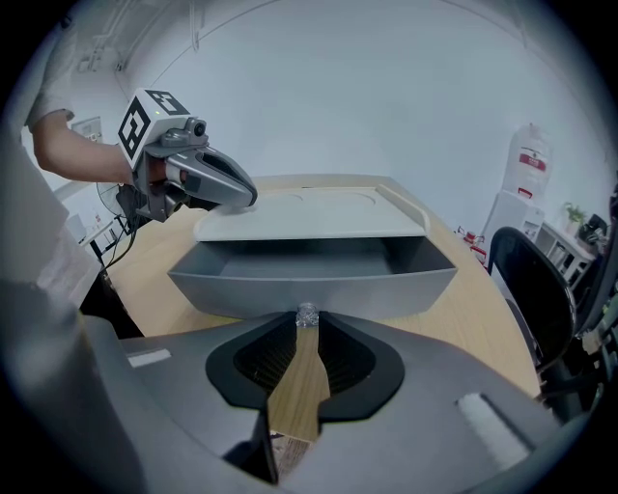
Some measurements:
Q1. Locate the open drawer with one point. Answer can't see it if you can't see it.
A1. <315, 281>

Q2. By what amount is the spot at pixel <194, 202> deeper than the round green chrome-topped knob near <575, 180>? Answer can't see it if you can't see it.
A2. can't see it

